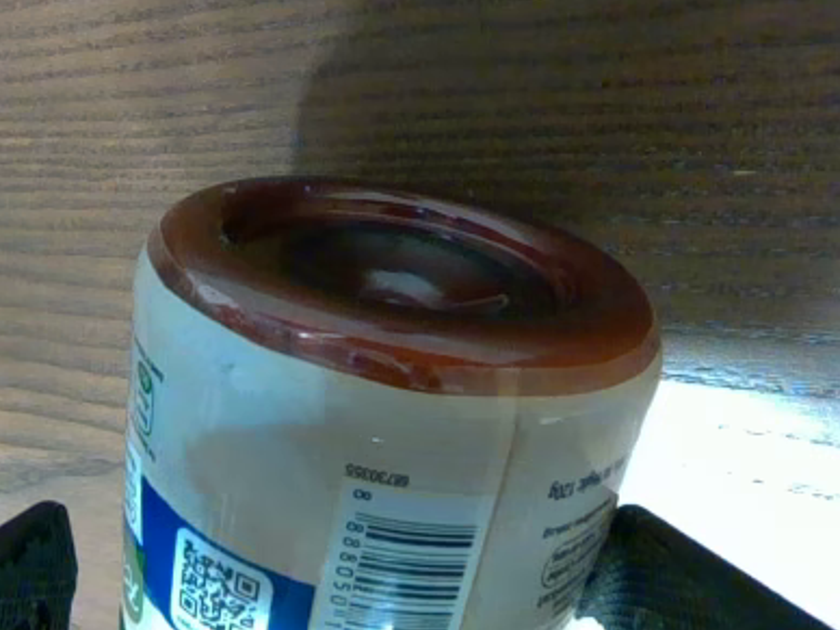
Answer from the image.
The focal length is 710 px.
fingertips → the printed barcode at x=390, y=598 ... 2.4 cm
